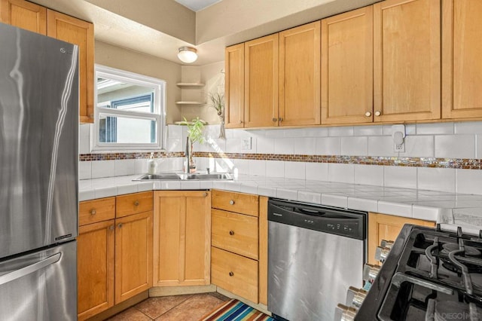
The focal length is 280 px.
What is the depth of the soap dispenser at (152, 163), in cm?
270.3
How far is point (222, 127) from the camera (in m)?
3.029
